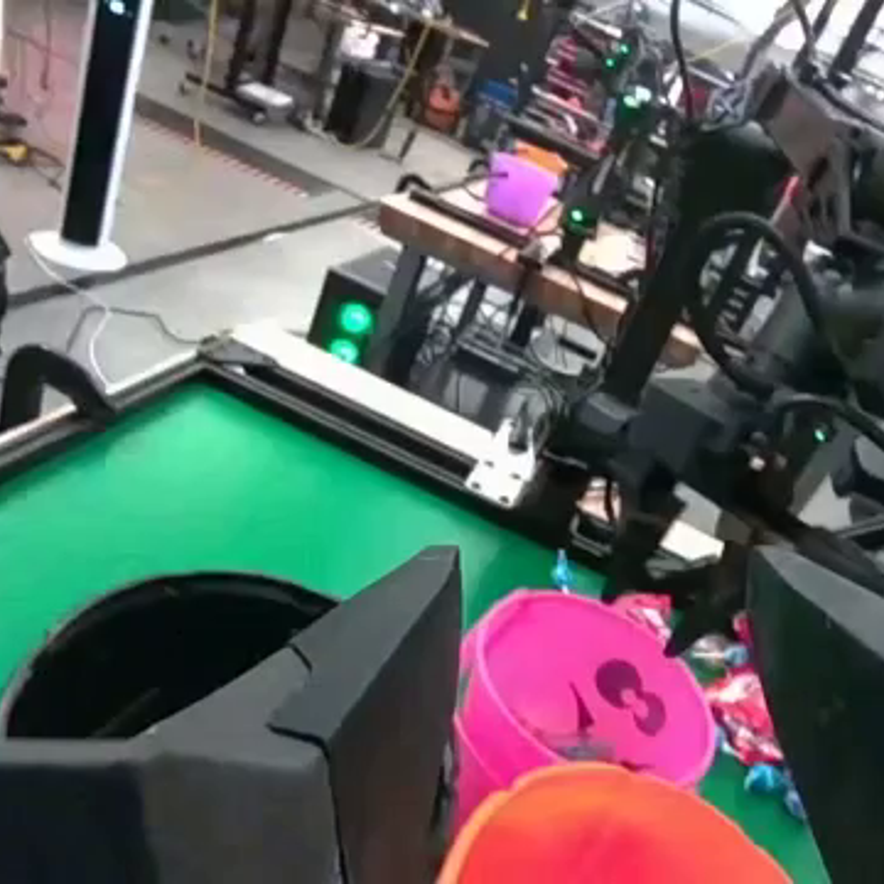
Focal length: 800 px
How far away along the pointing direction is the orange bucket seen at <590, 823> from the gripper fingertips?
Still 7.5in.
I need to line up with the black bucket seen at <175, 634>. How far sideways?
Roughly 7.3in to the left for the black bucket seen at <175, 634>.
What forward advance puts the fingertips level with the black bucket seen at <175, 634>?
Estimated 8.9in.
